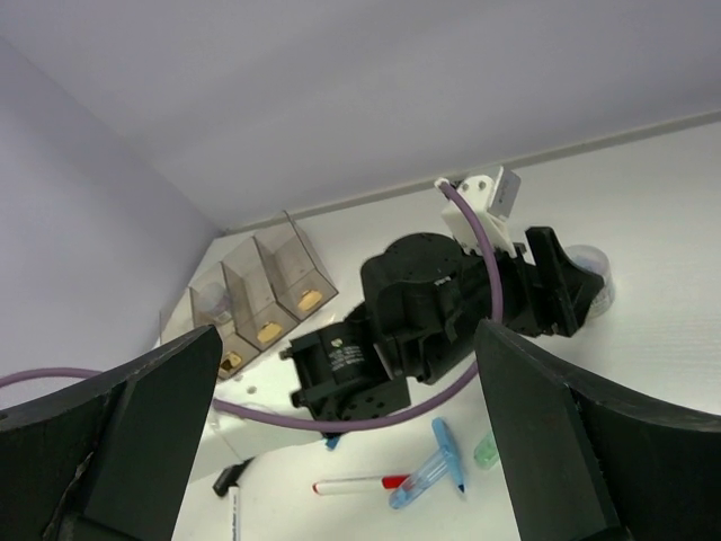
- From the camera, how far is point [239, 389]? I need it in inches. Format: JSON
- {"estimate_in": 12.9}
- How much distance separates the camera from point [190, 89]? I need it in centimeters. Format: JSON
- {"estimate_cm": 76.1}
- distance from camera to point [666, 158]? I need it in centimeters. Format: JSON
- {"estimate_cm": 53.1}
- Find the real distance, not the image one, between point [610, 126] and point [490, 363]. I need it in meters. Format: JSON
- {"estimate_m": 0.622}
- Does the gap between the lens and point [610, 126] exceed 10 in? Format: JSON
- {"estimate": true}
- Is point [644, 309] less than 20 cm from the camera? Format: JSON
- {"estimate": false}
